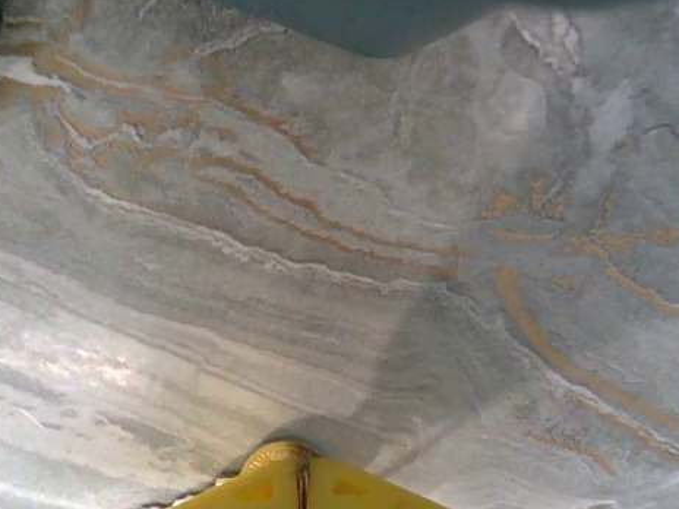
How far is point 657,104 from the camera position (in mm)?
86

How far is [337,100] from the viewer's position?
0.08 metres

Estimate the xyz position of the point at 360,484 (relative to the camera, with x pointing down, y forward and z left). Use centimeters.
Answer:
(3.3, 8.0, -0.3)

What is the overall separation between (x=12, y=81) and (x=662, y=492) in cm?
12.6

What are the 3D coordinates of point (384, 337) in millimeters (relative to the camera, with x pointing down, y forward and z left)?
(13, 93, -7)

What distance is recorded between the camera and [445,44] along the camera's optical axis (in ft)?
0.27

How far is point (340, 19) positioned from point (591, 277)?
0.06 m

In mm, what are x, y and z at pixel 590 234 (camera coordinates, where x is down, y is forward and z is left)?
(-3, 91, -38)

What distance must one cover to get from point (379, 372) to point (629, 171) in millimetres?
49

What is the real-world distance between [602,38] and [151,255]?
0.237 ft

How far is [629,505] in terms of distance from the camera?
10.4 centimetres

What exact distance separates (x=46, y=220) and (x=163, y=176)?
0.02 m

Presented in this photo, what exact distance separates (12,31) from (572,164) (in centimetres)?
8.3

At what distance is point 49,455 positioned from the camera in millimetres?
94

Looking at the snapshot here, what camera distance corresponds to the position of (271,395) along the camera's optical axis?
0.309ft

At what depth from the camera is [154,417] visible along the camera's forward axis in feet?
0.31

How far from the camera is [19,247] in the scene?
0.09 meters

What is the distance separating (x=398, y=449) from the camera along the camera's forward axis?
98 mm
